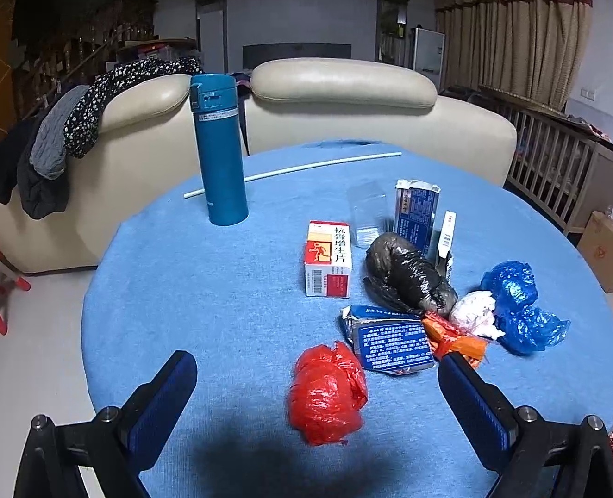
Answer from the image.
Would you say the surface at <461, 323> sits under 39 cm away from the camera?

yes

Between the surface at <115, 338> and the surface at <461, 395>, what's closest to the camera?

the surface at <461, 395>

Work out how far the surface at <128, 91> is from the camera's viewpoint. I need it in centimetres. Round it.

64 cm

